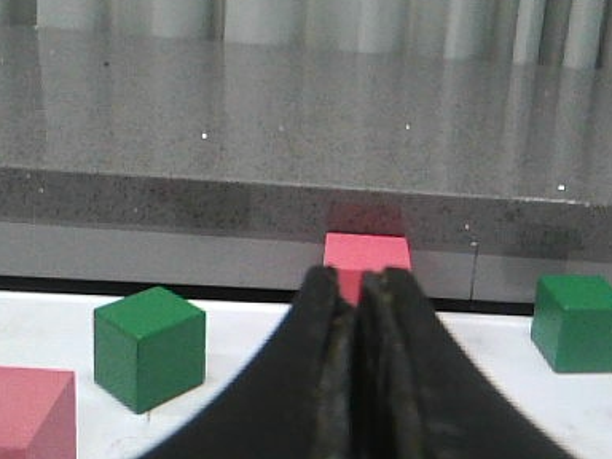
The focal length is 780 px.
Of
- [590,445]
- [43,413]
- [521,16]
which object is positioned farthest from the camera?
[521,16]

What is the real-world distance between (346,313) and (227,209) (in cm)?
47.1

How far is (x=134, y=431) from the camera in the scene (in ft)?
1.517

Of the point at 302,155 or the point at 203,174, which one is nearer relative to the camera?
the point at 203,174

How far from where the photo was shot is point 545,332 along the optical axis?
1.773 feet

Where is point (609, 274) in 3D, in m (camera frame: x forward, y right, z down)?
(0.594, 0.233, 0.035)

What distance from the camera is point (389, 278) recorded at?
120 millimetres

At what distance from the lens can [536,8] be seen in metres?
1.130

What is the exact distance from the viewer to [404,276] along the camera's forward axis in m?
0.120

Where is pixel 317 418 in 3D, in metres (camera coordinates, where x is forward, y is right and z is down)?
(0.078, 0.001, 0.018)

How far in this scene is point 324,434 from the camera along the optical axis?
0.075 m

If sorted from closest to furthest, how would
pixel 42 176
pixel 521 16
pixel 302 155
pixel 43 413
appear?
pixel 43 413 < pixel 42 176 < pixel 302 155 < pixel 521 16

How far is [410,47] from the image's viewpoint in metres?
1.189

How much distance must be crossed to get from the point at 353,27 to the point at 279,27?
0.112 m

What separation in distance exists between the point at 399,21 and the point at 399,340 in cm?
112.4

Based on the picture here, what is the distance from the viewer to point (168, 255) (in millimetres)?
609

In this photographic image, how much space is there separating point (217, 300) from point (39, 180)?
158 mm

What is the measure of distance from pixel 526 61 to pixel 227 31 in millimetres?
465

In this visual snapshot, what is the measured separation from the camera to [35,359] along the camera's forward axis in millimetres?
527

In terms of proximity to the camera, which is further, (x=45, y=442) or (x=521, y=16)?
(x=521, y=16)

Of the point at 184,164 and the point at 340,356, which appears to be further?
the point at 184,164

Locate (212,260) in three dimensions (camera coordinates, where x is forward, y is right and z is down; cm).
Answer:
(60.9, -7.1, 2.3)

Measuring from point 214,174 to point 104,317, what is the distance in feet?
0.482
